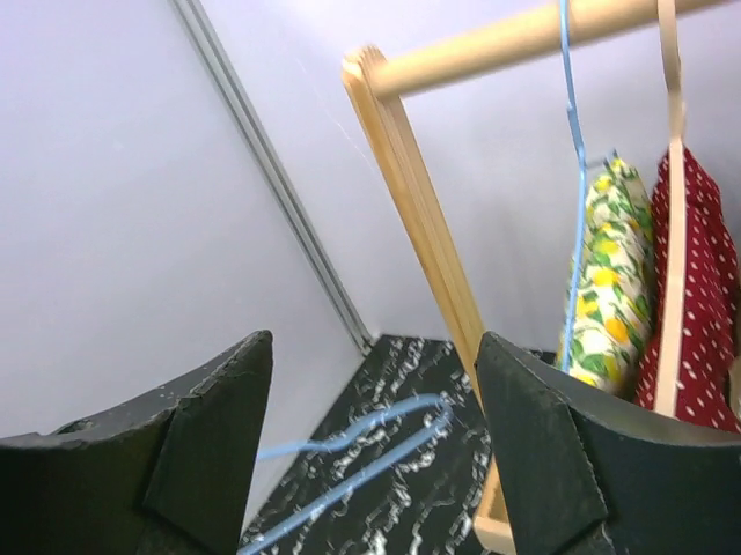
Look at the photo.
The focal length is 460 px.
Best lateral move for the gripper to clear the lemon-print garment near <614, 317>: left.
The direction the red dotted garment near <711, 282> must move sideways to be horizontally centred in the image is left.
